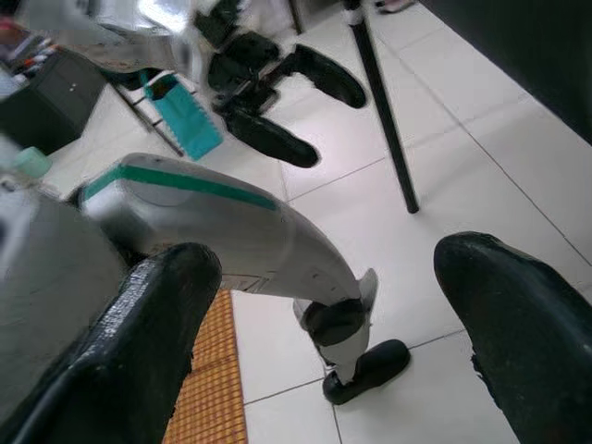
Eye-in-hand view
the orange mat observed depth: 89.7cm
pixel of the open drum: Not in the image
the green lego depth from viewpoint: Not in view
lens-to-pixel (20, 246) distance: 16.0cm
